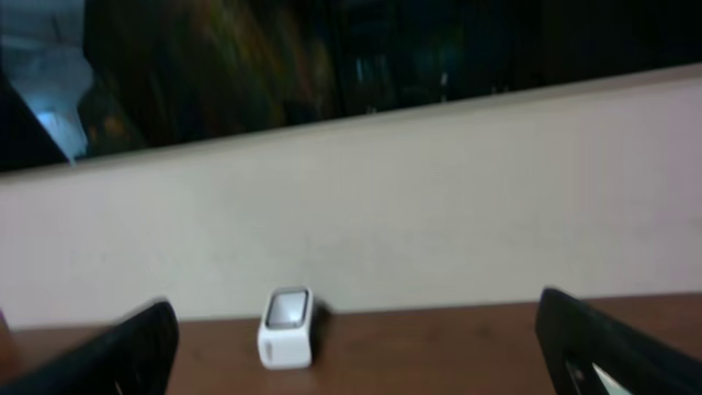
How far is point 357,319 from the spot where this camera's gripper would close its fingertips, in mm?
633

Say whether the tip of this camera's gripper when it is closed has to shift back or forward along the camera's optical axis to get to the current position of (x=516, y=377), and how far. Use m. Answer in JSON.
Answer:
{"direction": "forward", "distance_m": 0.404}

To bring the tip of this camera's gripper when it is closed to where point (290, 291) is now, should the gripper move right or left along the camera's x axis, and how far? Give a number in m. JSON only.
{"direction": "left", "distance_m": 0.107}

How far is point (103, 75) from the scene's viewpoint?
729mm

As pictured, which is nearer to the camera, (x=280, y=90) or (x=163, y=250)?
(x=280, y=90)

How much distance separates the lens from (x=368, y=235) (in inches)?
26.26

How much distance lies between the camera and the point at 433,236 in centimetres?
65.2

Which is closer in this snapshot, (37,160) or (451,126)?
(451,126)

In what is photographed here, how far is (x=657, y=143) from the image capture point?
21.94 inches

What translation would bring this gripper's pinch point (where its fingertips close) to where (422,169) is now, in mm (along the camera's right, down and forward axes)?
(132, -81, 529)

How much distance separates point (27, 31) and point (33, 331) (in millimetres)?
695

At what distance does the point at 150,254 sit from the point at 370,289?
18.72 inches

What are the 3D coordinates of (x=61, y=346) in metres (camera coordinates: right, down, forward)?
(-0.630, 0.331, 0.776)

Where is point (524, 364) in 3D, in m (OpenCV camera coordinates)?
(0.261, 0.249, 0.520)

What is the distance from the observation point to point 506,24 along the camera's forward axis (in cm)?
59.2

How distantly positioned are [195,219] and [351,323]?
1.224ft

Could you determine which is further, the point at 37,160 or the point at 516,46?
the point at 37,160

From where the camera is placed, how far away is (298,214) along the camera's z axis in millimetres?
679

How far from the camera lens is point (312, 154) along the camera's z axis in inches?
25.47

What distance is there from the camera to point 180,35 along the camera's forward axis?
682mm

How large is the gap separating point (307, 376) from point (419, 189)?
0.363 meters

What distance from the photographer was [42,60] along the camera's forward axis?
74.1 centimetres

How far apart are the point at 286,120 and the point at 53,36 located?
51.8cm

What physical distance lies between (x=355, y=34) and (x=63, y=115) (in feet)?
2.164

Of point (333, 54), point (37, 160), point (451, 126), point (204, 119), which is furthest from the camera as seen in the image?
point (37, 160)

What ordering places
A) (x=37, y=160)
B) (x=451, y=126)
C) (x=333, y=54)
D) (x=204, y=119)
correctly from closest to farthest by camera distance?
(x=451, y=126), (x=333, y=54), (x=204, y=119), (x=37, y=160)

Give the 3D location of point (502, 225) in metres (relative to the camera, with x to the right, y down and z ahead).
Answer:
(0.276, 0.052, 0.631)
